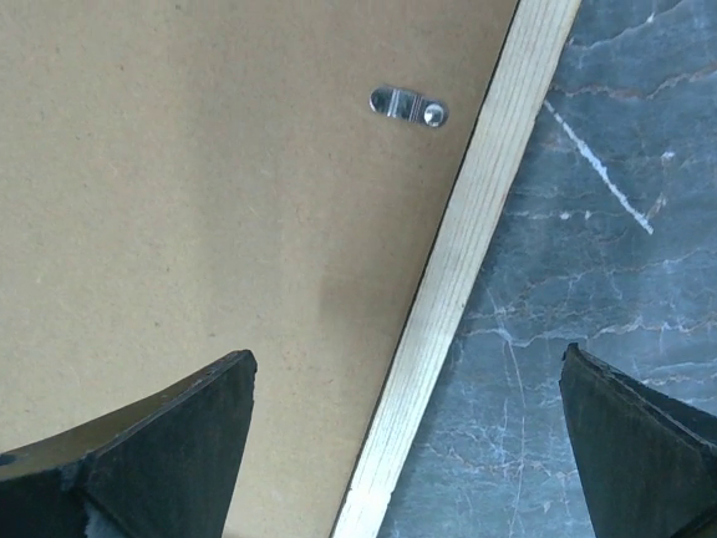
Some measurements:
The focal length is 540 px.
Tell me if the tool tip is pointed at the small metal clip with no more than 2.3 cm of miss. Write 1 for yes and 0 for no.
0
What's the forward offset of the small metal clip from the fingertips along the tool axis, in cm?
6.8 cm more.
